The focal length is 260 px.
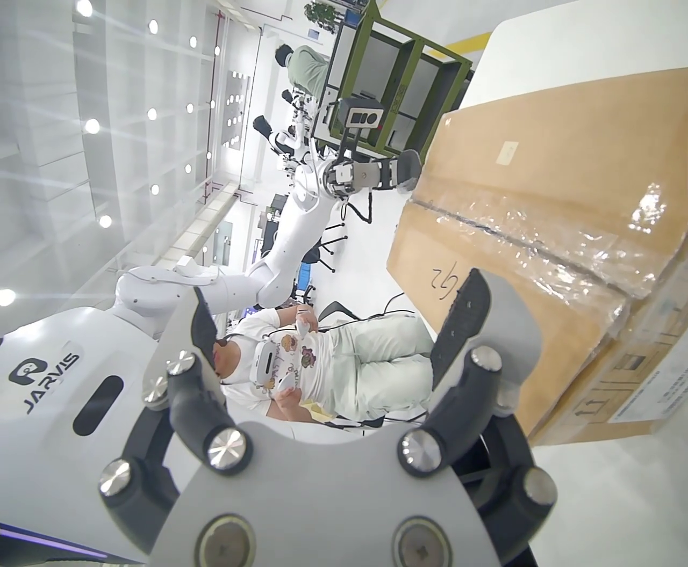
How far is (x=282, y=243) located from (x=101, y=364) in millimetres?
390

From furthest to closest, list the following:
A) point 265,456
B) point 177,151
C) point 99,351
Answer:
1. point 177,151
2. point 99,351
3. point 265,456

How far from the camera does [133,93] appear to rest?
3908 mm

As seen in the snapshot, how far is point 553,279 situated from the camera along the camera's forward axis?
162 millimetres

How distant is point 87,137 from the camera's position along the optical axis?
342.3 cm

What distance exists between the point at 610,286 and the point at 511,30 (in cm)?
57.9

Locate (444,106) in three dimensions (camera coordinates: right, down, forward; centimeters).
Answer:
(61.0, -94.4, 141.4)

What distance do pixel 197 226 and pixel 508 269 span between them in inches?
253.09

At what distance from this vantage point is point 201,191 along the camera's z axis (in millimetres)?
5969

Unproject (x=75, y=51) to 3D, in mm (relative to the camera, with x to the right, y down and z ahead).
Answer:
(-3400, -2869, 2895)

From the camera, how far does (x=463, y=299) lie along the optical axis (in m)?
0.10

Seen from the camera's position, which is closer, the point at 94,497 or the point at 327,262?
the point at 94,497

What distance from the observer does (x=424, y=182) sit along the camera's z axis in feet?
1.18

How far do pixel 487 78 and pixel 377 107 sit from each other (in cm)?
27.7

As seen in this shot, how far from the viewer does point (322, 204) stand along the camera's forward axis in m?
0.53

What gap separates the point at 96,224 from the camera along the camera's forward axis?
3894 millimetres

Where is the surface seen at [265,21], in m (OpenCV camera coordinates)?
(-1.481, -5.211, 5.014)

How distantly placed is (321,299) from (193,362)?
12.547ft

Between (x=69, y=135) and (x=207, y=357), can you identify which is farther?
(x=69, y=135)

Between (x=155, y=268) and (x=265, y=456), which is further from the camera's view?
(x=155, y=268)

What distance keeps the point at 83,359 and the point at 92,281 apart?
5.18m

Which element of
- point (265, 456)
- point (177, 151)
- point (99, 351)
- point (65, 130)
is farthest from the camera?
point (177, 151)

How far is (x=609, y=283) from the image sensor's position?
13.0 cm
